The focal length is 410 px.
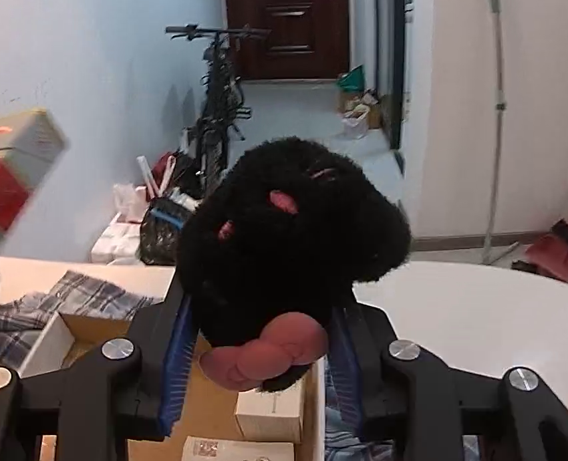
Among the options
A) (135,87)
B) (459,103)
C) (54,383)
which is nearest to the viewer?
(54,383)

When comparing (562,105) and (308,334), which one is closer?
(308,334)

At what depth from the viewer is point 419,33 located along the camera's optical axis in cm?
130.1

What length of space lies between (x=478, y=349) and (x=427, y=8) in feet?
4.02

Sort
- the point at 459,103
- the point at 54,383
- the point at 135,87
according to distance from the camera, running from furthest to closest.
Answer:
the point at 135,87 > the point at 459,103 > the point at 54,383

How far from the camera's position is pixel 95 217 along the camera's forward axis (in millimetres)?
1508

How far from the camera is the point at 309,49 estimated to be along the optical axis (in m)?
3.72

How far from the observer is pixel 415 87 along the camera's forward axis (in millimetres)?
1455

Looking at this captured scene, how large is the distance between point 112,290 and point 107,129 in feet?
4.45

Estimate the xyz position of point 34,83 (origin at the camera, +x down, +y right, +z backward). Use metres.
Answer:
(-0.432, -0.775, -1.043)

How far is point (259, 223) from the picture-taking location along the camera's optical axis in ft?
0.33

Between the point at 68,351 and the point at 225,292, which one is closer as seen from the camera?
the point at 225,292

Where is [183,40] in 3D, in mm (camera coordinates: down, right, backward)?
(-1238, -657, -2432)

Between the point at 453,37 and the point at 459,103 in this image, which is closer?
the point at 453,37

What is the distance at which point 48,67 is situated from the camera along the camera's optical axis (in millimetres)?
1100

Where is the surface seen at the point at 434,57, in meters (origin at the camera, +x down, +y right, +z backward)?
(-0.550, 0.505, -1.199)

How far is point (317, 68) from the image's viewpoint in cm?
381.0

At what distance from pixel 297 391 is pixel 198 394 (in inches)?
3.81

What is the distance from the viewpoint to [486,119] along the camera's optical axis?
129.1cm

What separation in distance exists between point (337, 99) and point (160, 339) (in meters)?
3.48

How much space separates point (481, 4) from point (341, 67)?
2851 millimetres

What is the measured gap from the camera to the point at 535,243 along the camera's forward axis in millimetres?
1476

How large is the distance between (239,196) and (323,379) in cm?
21.5
